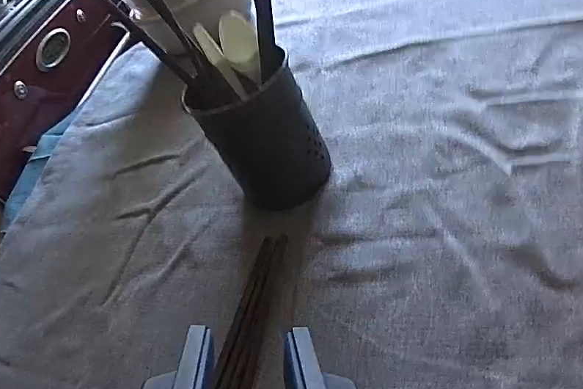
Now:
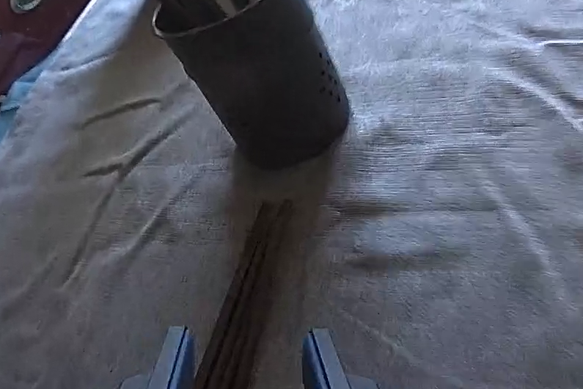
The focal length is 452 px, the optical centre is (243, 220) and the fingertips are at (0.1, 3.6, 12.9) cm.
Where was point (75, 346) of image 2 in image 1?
[115, 352]
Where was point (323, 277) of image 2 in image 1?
[310, 289]
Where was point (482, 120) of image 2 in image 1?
[431, 168]
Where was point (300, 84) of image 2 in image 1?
[292, 147]
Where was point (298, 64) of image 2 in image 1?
[291, 133]
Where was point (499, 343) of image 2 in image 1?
[438, 330]
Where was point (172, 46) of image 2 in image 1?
[197, 120]
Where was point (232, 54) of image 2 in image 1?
[241, 126]
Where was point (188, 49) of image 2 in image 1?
[209, 122]
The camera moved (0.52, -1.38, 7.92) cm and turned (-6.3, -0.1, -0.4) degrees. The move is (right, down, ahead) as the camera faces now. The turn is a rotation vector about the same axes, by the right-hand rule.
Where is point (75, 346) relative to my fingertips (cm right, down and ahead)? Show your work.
In image 1: (115, 352)
Lens distortion: significant, but it mostly cancels in the depth
With the camera's turn undone = (115, 352) rotated by (6.3, 0.1, 0.4) degrees = (118, 299)
Shift in y = 299 - 346 = -47 px
Pixels from centre = 299 - 220 = 79 px
Depth = (focal length · move down - pixels from centre · move ahead) / shift = (452 · (-1.38) - 79 · 7.92) / (-47) = (-623.76 - 625.68) / (-47) = -1249.44 / (-47) = 26.6 cm
Right of the camera ≈ -10.7 cm
Down from the camera ≈ 8.0 cm
From the fingertips = (right, down, depth) - fingertips = (-10.7, 8.0, 26.6) - (0.1, 3.6, 12.9) = (-10.8, 4.4, 13.7) cm
Would the fingertips close on that exact spot? no
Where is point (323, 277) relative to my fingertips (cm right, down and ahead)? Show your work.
In image 1: (310, 289)
Lens distortion: small
With the camera's turn undone = (310, 289) rotated by (6.3, 0.1, 0.4) degrees = (310, 239)
Shift in y = 239 - 277 = -38 px
Pixels from centre = 239 - 220 = 19 px
Depth = (focal length · move down - pixels from centre · move ahead) / shift = (452 · (-1.38) - 19 · 7.92) / (-38) = (-623.76 - 150.48) / (-38) = -774.24 / (-38) = 20.4 cm
Right of the camera = (x - centre x) · depth / focal length = (323 - 243) · 20.4 / 452 = 3.6 cm
Down from the camera = (y - centre y) · depth / focal length = (277 - 220) · 20.4 / 452 = 2.6 cm
From the fingertips = (right, down, depth) - fingertips = (3.6, 2.6, 20.4) - (0.1, 3.6, 12.9) = (3.5, -1.0, 7.5) cm
Would the fingertips close on that exact spot? no
